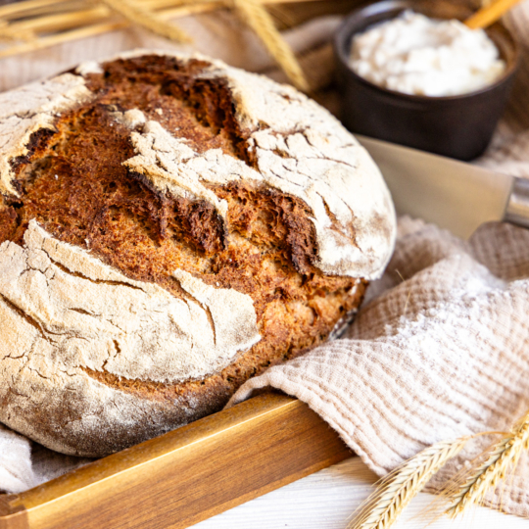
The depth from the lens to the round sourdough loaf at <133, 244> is 38.5 centimetres.
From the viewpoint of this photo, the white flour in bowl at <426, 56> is 51.2 centimetres away.
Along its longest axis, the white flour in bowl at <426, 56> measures 9.3 centimetres.
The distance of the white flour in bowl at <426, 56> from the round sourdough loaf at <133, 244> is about 23.8 centimetres.
